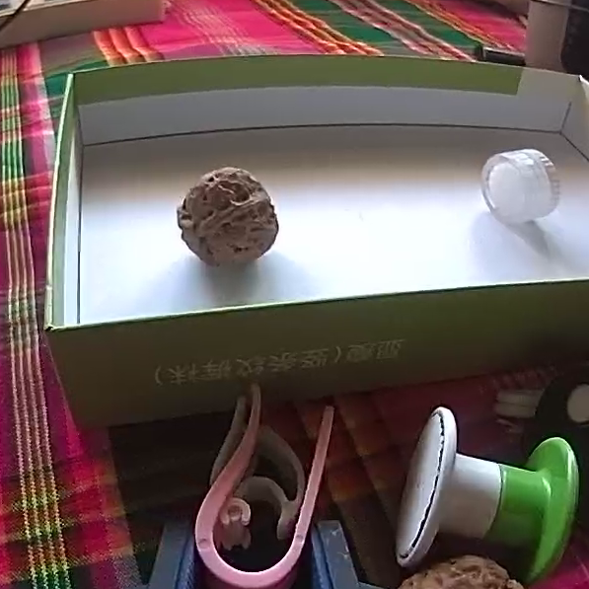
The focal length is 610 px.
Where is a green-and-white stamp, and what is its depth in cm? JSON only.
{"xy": [487, 495], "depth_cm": 11.2}
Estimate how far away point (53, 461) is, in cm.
14.3
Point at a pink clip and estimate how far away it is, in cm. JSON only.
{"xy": [257, 525], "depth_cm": 12.8}
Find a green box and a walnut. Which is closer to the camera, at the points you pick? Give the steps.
Green box: at (389, 347), depth ≈ 14.2 cm
Walnut: at (228, 214), depth ≈ 16.7 cm
Depths: 14.2 < 16.7
Closer: green box
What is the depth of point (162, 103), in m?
0.22
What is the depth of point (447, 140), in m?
0.25
